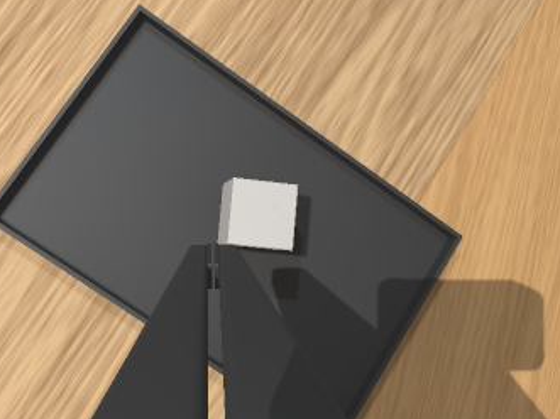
At what distance from the camera does the tray @ (164, 190) appear, in meters?
Answer:
0.262 metres
I want to know how far the block @ (258, 213) is from the camera. [meters]
Answer:
0.243 metres
Is point (88, 308) less than 0.3 metres from the camera? True or false?
Answer:
True
Give the depth of point (423, 164) relative to the camera. [meters]
Answer:
0.302 metres
